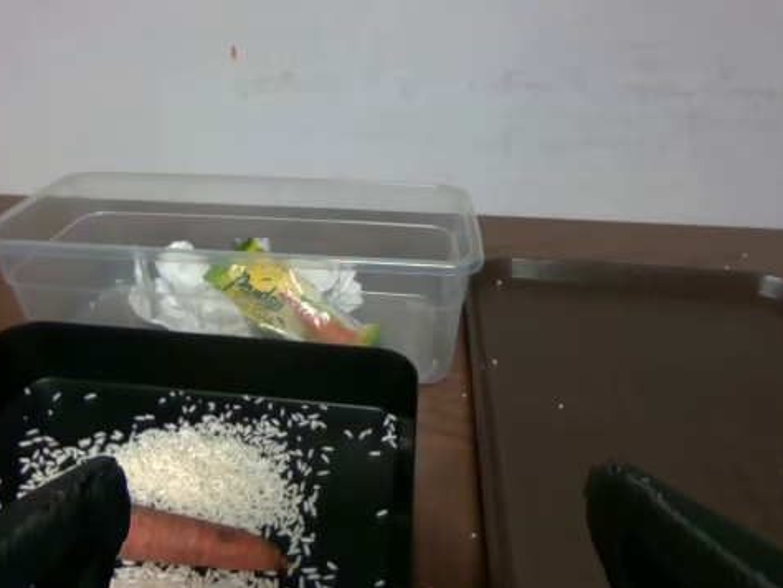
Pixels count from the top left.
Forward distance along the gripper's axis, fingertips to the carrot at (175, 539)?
0.101 m

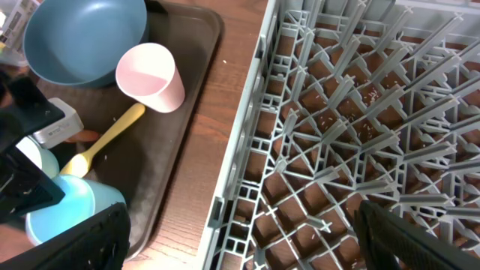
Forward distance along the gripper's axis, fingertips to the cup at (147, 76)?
0.267 m

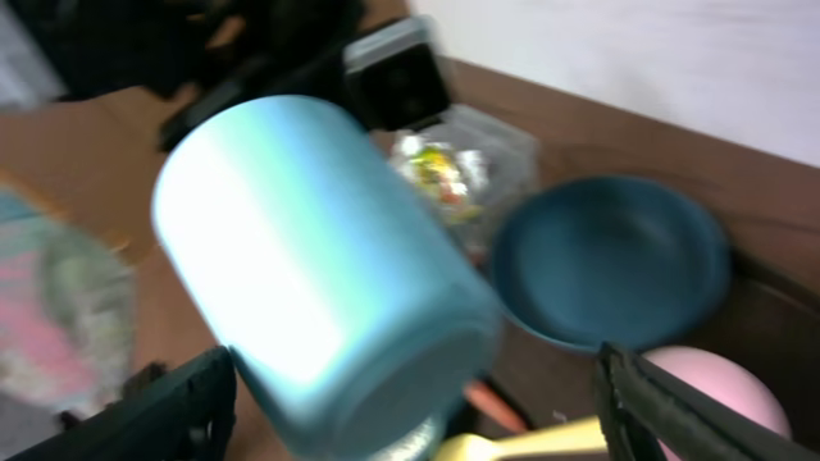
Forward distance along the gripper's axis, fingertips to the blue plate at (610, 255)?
0.315 m

